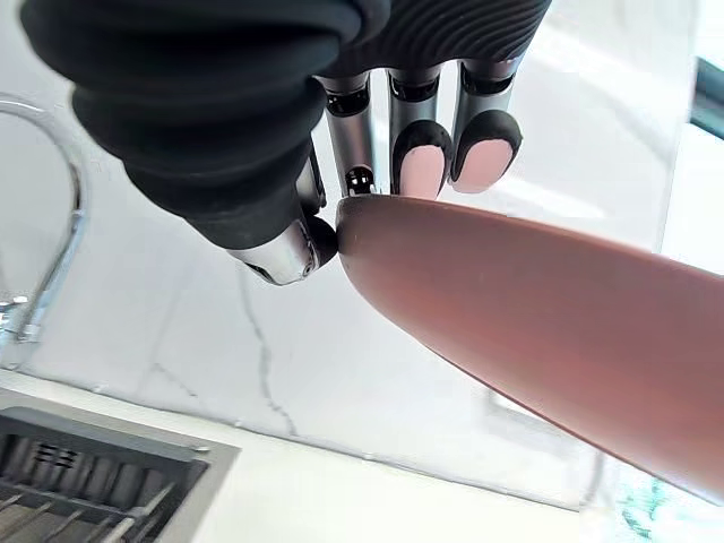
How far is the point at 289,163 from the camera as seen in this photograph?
2.46 inches

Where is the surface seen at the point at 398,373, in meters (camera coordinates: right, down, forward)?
(0.066, 0.128, 0.497)

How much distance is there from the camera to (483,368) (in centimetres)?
7.5

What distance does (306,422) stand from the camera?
0.474m

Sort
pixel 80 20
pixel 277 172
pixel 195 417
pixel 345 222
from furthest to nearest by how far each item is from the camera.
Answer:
pixel 195 417, pixel 345 222, pixel 277 172, pixel 80 20

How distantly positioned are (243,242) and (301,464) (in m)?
0.447

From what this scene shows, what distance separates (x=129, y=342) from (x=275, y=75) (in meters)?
0.488

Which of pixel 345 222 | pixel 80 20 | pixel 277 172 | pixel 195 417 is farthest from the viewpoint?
pixel 195 417

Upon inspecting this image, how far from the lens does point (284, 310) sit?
0.476m

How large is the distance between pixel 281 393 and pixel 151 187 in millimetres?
452

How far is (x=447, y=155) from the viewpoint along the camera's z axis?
127 mm

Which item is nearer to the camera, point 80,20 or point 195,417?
point 80,20

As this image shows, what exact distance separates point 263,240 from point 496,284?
0.050 meters

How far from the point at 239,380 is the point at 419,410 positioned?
25.8 centimetres

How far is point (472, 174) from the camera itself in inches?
5.22

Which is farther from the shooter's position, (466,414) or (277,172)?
(466,414)

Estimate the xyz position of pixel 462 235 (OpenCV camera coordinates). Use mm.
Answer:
(22, -10, 69)

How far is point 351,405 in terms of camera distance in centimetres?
48.6

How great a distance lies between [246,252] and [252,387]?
0.426 metres

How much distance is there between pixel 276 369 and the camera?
0.473 metres

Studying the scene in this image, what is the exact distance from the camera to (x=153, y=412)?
436 millimetres

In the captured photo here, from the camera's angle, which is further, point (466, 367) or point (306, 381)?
point (306, 381)

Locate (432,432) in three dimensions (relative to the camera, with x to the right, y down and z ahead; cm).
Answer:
(11.6, 21.6, 50.3)
